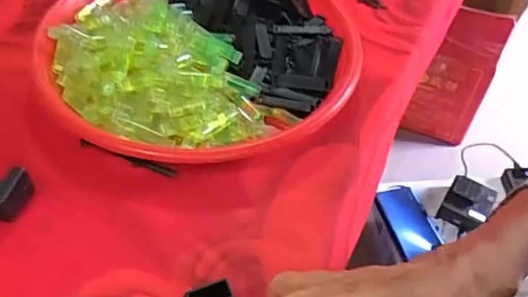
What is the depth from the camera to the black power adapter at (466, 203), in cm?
84.3
